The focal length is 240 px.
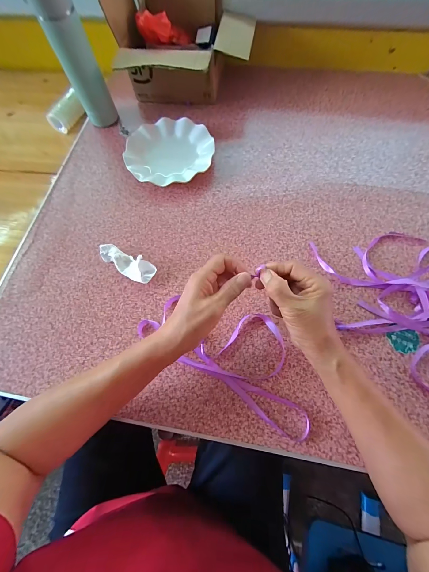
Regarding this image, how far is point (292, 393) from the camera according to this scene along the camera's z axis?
339mm

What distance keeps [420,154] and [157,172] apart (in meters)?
0.54

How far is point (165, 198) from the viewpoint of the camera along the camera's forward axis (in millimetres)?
478

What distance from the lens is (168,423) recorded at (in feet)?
1.09

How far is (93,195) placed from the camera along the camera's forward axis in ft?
1.59

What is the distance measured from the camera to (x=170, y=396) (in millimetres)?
344

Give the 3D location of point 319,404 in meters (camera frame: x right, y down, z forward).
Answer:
(0.144, 0.163, 0.331)

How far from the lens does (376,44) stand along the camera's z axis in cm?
55.0

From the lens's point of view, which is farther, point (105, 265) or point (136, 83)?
point (136, 83)

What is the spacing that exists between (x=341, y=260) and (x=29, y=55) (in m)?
1.15

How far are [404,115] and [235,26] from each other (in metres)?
0.41

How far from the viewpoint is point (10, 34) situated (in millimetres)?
739

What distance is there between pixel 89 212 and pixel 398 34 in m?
0.78

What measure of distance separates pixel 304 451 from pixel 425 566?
0.412 ft

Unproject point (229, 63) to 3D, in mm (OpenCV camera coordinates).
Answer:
(38, -558, 607)

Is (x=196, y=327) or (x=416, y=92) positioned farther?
(x=416, y=92)

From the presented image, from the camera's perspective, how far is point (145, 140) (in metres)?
0.51

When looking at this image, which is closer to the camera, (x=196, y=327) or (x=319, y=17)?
(x=196, y=327)

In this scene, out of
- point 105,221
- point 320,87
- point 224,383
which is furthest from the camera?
point 320,87

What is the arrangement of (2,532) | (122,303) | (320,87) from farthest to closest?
1. (320,87)
2. (122,303)
3. (2,532)

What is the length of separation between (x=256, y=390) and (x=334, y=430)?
11.0cm

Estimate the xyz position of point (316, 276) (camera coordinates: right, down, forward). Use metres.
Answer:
(0.118, -0.011, 0.280)

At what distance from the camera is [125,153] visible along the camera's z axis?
493 millimetres
